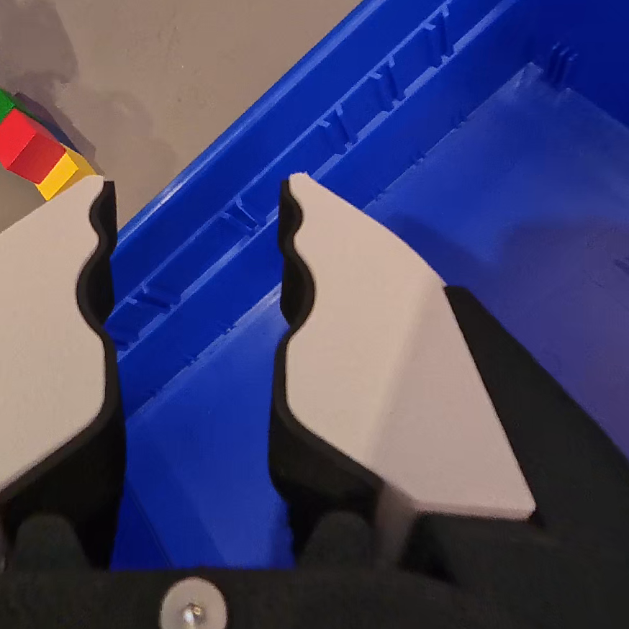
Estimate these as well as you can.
Given pixel (84, 198) and pixel (254, 287), return the one farther from the camera. Answer in a sentence.
It's pixel (254, 287).
Tell me the distance from the viewpoint to pixel (35, 580). No need to be exact. Answer in a sentence.
The camera is 0.05 m from pixel (35, 580).
farther from camera: pixel (194, 430) or pixel (335, 100)? Answer in a sentence.
Pixel (194, 430) is more distant.
How far does pixel (555, 0) lie from the point of view of this shot? No need to be exact. Answer in a sentence.
I'd estimate 0.21 m.
distance from camera to pixel (267, 291)? No need to be exact. Answer in a sentence.
Its depth is about 0.27 m.
What is the distance between pixel (555, 0) and pixel (194, 430), measured point to point? No need to be exact. Answer in a sentence.
I get 0.23 m.
How far is pixel (335, 100) located from pixel (267, 291)? No need to be exact. Answer in a sentence.
My estimate is 0.10 m.
